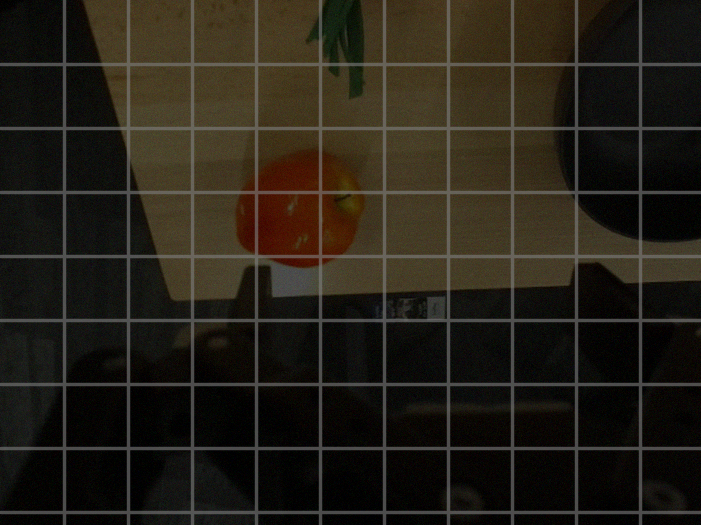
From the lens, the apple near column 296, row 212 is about 32.3 cm away.
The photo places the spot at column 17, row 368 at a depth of 167.8 cm.
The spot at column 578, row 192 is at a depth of 32.9 cm.
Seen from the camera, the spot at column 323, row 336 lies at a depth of 159.5 cm.
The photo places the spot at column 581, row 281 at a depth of 15.5 cm.
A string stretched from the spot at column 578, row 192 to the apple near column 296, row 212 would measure 17.1 cm.
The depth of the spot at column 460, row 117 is 36.1 cm.
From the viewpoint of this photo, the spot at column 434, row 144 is 37.1 cm away.
